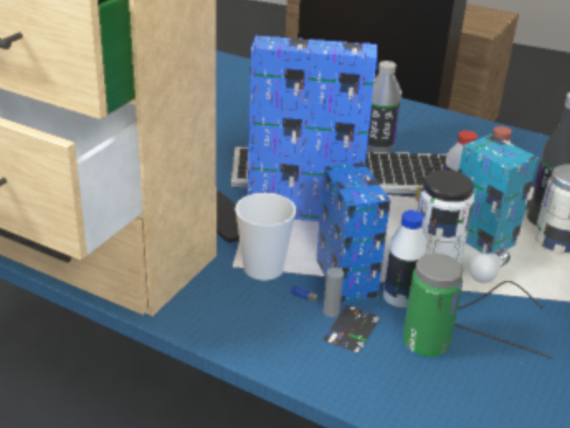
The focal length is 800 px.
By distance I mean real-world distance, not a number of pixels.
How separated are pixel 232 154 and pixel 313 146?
0.300 meters

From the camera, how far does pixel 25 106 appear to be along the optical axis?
1141 millimetres

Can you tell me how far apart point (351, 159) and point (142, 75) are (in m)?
0.443

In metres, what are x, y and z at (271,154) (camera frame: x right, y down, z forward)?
(-0.022, -0.097, 1.298)

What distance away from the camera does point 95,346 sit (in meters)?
2.192

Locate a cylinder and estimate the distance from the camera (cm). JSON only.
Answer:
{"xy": [332, 291], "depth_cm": 113.2}

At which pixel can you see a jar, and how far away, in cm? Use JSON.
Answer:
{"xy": [565, 209], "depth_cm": 126.2}

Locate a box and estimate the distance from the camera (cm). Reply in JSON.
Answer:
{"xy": [496, 192], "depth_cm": 123.8}

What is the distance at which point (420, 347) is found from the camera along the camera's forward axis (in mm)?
1087

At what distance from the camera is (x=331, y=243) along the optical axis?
1.182m

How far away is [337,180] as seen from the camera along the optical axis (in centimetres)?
114.0

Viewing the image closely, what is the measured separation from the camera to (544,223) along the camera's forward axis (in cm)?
130.0

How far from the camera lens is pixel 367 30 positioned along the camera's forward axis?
2882 millimetres

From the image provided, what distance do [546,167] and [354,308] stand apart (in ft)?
1.362

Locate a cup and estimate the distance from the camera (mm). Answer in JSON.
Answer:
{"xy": [265, 238], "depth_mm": 1166}

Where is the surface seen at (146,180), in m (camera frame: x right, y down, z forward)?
(-0.178, -0.043, 1.022)

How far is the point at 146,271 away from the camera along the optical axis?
3.641 ft
